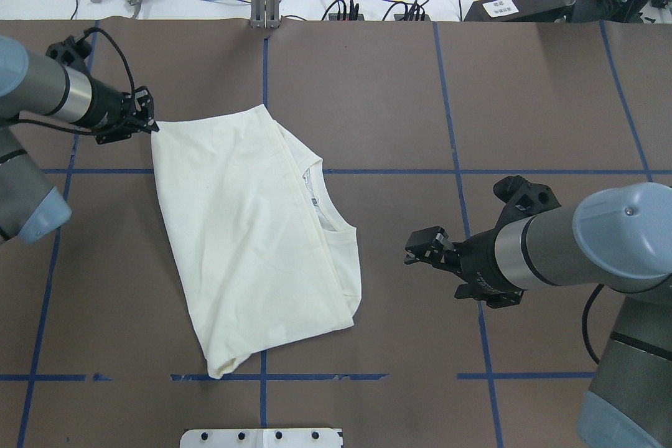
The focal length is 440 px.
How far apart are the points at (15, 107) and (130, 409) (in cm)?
50.5
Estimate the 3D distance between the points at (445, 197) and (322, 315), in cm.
35.7
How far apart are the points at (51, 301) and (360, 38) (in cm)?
86.9
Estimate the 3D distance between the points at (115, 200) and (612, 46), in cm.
118.7
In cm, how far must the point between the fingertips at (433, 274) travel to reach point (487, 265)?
16.3
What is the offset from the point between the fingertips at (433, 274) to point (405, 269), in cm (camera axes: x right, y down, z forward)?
1.4, 1.1, 18.6
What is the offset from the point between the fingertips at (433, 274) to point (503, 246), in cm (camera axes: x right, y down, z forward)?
0.5, -5.1, -18.8
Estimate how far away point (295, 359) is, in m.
0.77
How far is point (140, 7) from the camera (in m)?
1.19
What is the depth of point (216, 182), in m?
0.88
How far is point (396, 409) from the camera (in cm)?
74.1
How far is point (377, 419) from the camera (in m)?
0.73
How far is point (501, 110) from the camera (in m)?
0.96
